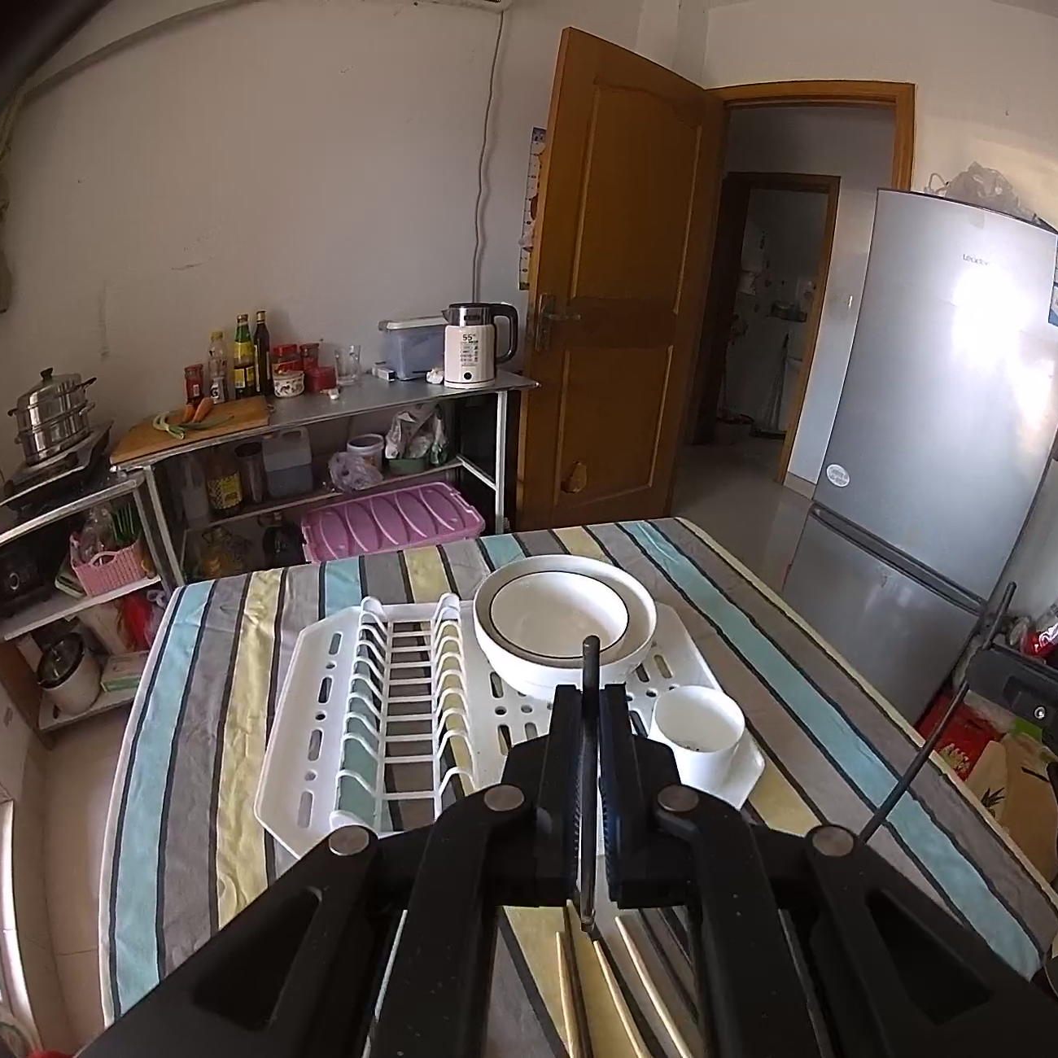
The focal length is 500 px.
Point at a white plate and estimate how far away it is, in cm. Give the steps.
Pixel: (547, 611)
Opposite edges: (490, 616), (628, 616)
Apparent size = 628 − 490 = 138 px
True size ≈ 11.9 cm
Depth = focal length × true size ÷ apparent size = 500 × 11.9 ÷ 138 = 43.1 cm
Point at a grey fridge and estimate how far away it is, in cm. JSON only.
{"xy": [967, 339], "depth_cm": 67.7}
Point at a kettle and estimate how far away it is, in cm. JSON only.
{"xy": [474, 354], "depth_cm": 123.9}
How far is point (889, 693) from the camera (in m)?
1.02
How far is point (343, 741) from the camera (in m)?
0.34
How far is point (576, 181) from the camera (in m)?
1.19
